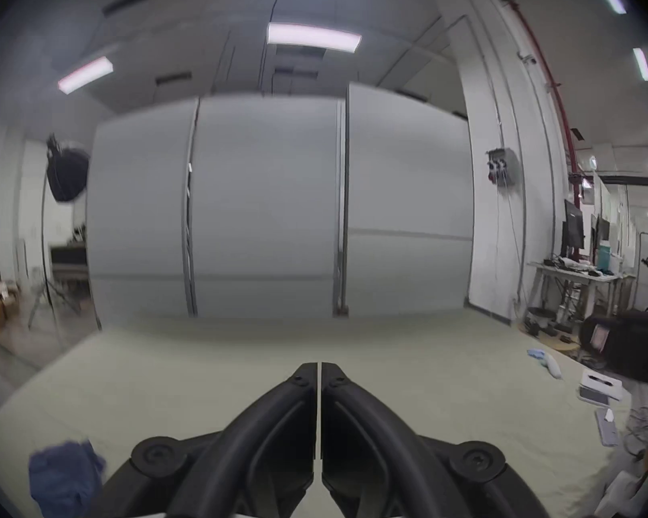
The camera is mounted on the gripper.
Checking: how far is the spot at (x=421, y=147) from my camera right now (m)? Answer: 1.53 meters.
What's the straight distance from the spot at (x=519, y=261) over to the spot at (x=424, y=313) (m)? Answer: Roughly 1.52 meters.
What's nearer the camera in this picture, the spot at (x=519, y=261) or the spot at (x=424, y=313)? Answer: The spot at (x=424, y=313), I think.
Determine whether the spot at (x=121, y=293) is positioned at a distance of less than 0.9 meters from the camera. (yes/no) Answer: No.
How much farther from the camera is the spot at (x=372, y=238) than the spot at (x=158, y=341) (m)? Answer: 0.82 meters.
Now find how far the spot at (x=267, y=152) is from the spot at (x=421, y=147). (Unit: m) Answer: The distance is about 1.14 meters.
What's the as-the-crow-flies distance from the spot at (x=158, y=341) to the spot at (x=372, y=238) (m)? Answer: About 1.36 meters.
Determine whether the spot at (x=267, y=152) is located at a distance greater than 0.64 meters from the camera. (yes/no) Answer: Yes.
